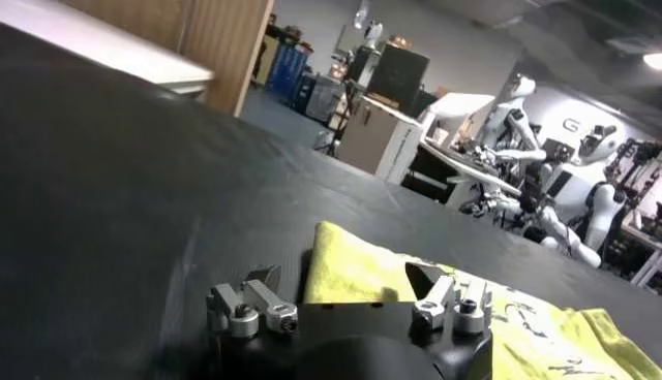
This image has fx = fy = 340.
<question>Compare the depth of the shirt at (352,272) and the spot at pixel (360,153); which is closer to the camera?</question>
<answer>The shirt at (352,272).</answer>
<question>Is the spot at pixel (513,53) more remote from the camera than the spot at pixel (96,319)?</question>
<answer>Yep.</answer>
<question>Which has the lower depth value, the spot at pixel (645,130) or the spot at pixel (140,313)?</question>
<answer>The spot at pixel (140,313).</answer>
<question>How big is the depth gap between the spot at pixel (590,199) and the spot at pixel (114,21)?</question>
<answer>0.56 metres.</answer>
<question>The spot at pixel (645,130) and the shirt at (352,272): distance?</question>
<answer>6.87 metres.</answer>
